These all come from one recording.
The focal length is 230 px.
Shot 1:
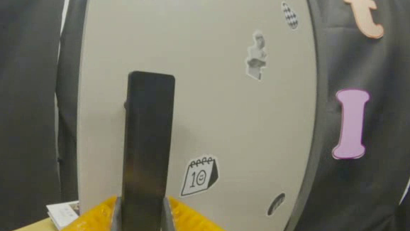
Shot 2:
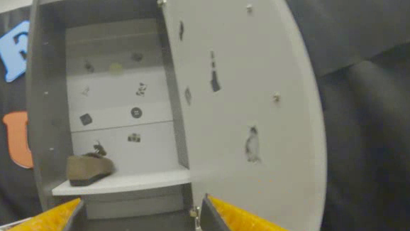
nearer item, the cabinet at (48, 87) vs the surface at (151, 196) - The cabinet at (48, 87).
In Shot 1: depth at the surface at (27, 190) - 36.8 inches.
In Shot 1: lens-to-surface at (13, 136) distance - 34.1 inches.
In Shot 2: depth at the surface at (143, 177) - 22.5 inches.
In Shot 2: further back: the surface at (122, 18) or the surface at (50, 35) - The surface at (122, 18).
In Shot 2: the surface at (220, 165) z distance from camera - 13.4 inches.
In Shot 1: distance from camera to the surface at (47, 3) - 38.8 inches.
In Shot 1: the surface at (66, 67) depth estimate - 45.6 inches.
